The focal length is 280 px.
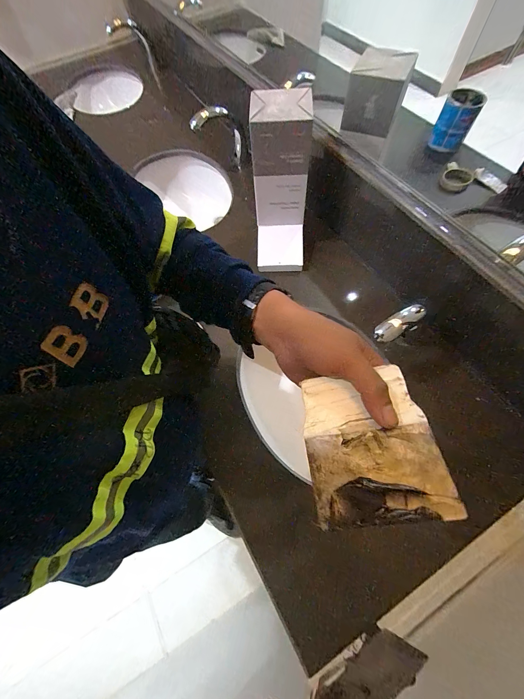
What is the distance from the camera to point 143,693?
0.977 m

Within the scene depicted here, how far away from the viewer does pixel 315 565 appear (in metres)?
0.535

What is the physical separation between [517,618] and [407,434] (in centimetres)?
43.3

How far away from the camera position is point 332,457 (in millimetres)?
201

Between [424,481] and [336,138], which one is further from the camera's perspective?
[336,138]

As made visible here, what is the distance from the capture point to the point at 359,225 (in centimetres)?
68.0

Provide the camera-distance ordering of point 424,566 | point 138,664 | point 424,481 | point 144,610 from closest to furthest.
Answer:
point 424,481
point 424,566
point 138,664
point 144,610

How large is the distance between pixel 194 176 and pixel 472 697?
1426 millimetres

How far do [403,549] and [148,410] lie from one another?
0.546 metres

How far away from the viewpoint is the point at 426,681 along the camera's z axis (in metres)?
0.356

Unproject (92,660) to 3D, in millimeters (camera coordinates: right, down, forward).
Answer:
(-652, 1195, 1059)

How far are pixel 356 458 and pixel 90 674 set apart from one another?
5.171 ft

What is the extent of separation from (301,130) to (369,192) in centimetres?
19.8

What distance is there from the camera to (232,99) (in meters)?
0.940

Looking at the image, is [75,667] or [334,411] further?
[75,667]

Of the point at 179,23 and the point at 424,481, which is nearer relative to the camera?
the point at 424,481

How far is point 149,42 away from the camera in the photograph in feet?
3.796

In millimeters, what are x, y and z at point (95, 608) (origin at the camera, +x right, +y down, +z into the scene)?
(-717, 1115, 1184)

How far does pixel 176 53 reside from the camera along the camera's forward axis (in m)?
1.065

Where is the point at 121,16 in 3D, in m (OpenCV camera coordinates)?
(-0.614, -1.457, 1.205)

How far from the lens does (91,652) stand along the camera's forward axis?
1077 millimetres

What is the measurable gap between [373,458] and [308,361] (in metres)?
0.090

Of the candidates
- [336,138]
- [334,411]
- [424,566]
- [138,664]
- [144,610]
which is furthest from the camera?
[144,610]
